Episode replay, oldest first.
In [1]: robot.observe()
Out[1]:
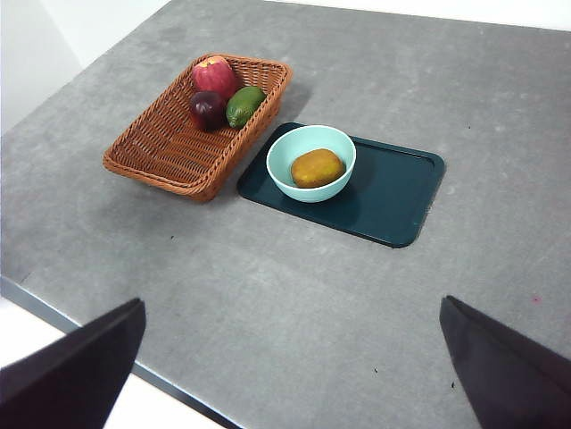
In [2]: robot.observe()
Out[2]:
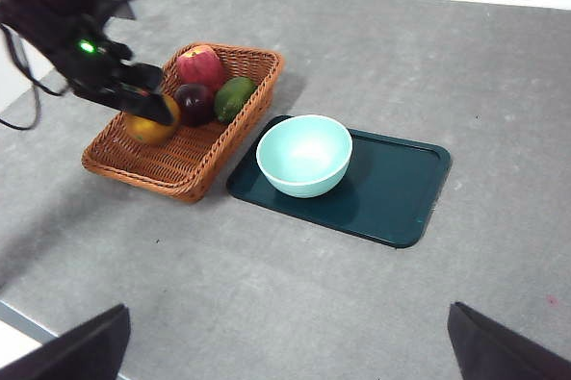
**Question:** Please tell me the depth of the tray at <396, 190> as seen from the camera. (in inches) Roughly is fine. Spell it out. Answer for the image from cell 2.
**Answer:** twenty-one inches

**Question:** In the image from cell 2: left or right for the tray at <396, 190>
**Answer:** right

